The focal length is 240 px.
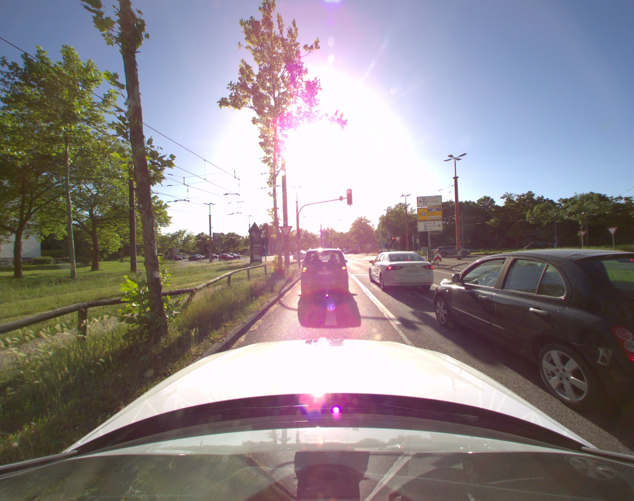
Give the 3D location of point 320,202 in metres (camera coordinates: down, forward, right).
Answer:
(-3.46, 17.75, -0.06)

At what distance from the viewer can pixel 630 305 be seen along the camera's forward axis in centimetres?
207

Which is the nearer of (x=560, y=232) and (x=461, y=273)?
(x=461, y=273)

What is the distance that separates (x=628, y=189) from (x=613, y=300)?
48.3 metres

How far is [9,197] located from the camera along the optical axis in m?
21.9

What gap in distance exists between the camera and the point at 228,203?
22.8m

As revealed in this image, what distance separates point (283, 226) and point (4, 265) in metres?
38.1

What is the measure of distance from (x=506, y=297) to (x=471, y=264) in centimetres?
108

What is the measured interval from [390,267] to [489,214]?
6476 centimetres

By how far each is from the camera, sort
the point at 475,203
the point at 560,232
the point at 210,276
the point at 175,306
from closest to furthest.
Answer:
1. the point at 175,306
2. the point at 210,276
3. the point at 560,232
4. the point at 475,203

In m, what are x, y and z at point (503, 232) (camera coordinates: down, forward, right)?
(-4.40, 62.11, 47.55)

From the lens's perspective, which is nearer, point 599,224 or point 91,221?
point 91,221

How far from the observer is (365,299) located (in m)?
7.54

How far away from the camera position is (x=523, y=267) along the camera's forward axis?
3.23 m

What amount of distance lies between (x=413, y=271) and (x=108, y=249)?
46.6 meters

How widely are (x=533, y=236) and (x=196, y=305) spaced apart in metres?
76.2

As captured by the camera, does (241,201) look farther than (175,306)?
Yes

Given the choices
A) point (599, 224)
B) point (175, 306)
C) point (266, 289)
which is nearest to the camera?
point (175, 306)

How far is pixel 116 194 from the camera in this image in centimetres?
2121

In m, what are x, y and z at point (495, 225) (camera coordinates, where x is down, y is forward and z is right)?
(-6.45, 64.82, 47.66)

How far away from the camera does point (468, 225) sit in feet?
194

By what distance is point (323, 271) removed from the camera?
26.6 ft

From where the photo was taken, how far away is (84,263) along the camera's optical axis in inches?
1408
